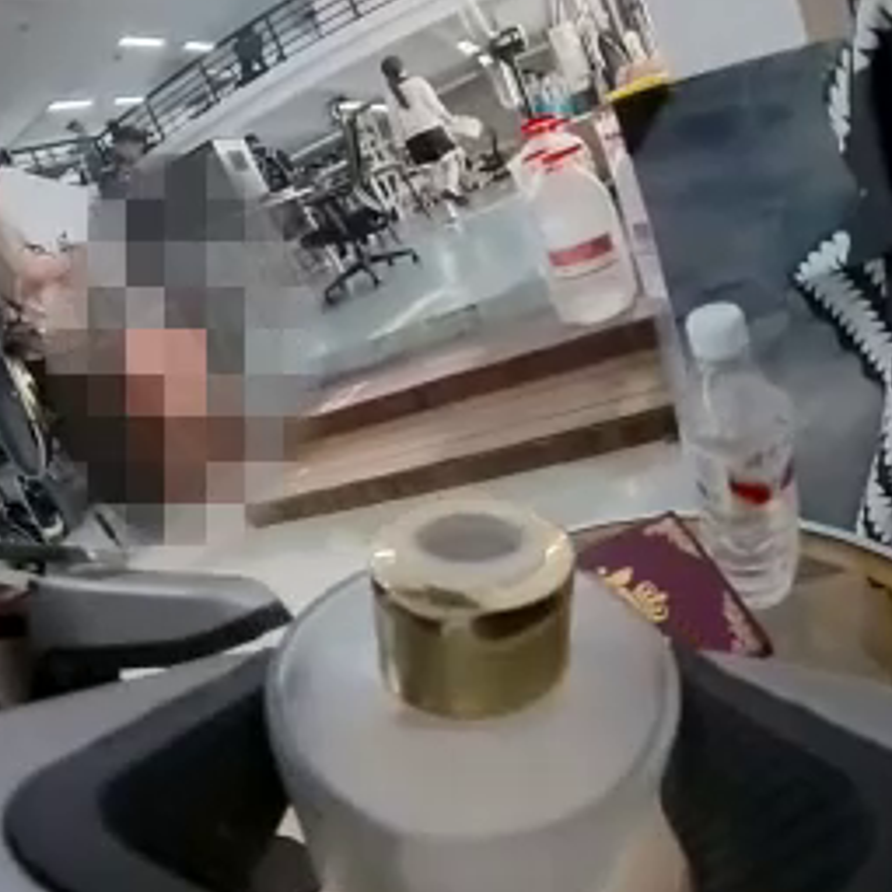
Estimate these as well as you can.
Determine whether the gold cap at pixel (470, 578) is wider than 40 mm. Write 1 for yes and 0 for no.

0

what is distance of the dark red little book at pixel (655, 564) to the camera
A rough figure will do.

38 cm, roughly.

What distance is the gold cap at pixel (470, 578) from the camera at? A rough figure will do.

7 cm from the camera.

